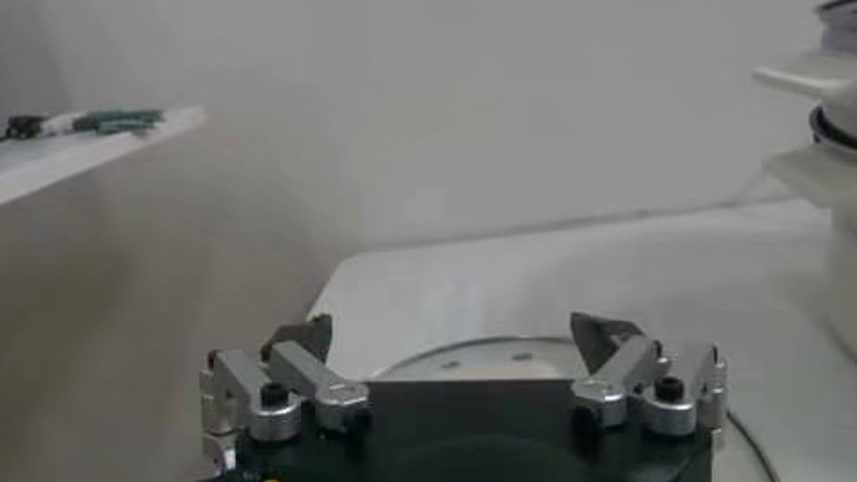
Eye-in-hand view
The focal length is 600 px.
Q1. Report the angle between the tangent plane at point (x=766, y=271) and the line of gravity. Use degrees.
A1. 90

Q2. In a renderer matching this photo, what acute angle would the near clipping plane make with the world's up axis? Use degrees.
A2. 21

